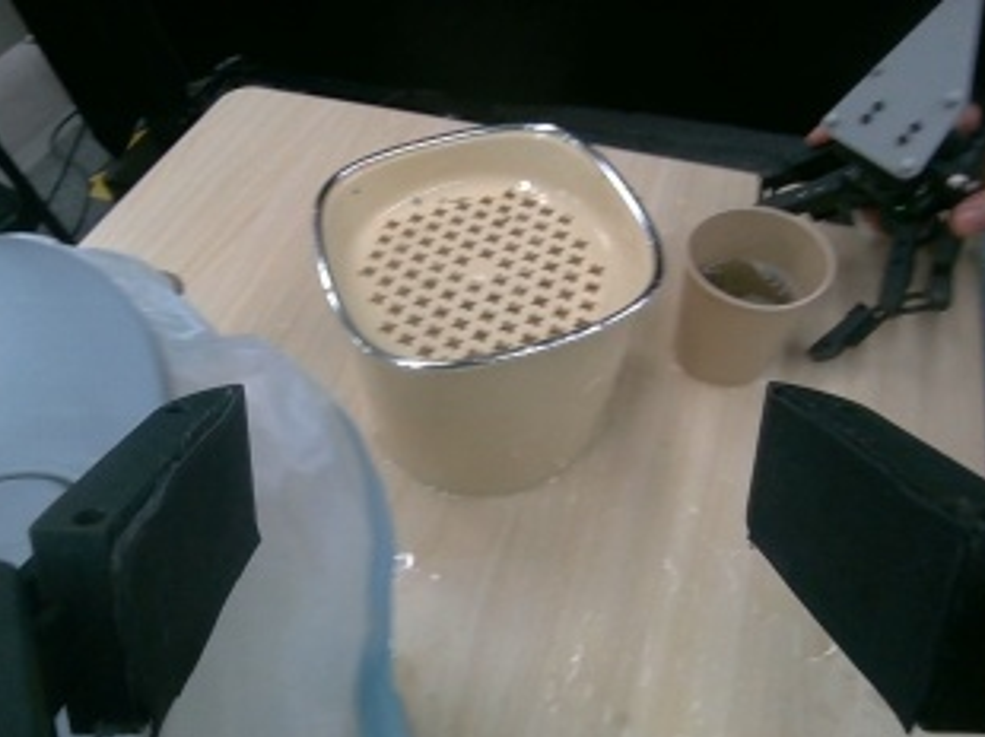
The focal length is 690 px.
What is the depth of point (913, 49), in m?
0.341
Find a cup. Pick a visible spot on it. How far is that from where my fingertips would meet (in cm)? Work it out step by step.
Where the fingertips would meet: at (494, 427), depth ≈ 11.4 cm
Cup: at (760, 262), depth ≈ 38.5 cm
Ahead = object depth − fingertip depth = 38.5 − 11.4 = 27.1 cm
Right of the fingertips ≈ 17.3 cm
Down from the fingertips ≈ -7.5 cm
Straight-line distance = √(ahead² + right² + down²) = √(27.1² + 17.3² + (-7.5)²) = 33.0 cm
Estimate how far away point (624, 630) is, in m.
0.326
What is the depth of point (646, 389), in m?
0.403
